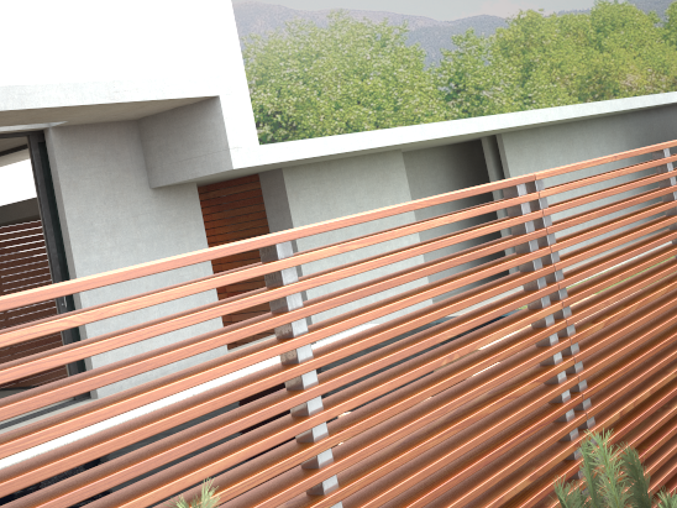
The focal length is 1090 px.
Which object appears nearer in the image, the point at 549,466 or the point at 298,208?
the point at 549,466

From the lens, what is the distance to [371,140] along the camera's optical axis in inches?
616

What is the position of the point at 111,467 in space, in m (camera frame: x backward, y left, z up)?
(-3.05, 0.61, -0.57)

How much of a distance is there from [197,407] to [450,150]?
66.5 ft

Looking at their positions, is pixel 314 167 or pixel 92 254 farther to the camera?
pixel 314 167

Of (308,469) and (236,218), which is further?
(236,218)

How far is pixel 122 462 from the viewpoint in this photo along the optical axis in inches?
121

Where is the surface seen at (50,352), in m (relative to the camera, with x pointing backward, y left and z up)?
(-2.93, 0.76, -0.26)

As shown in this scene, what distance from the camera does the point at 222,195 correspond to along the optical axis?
17503 mm

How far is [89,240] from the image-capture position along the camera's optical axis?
43.6 feet

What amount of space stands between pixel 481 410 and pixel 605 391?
1.31 m

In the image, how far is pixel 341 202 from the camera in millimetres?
17402

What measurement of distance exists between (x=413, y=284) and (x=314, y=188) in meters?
2.87

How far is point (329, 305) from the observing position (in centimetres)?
377

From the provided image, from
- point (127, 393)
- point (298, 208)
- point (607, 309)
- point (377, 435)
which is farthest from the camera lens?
point (298, 208)

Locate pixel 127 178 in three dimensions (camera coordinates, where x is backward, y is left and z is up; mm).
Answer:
(-13881, 2691, 959)

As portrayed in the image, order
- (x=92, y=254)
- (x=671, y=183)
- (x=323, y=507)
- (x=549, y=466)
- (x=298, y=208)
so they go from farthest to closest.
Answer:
(x=298, y=208) > (x=92, y=254) > (x=671, y=183) > (x=549, y=466) > (x=323, y=507)

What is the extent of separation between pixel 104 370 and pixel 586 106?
64.8 ft

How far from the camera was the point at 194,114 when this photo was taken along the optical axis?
13.5 metres

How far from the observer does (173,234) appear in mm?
14413

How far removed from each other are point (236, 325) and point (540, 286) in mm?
1977

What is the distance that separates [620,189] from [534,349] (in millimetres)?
1270

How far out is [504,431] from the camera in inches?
188
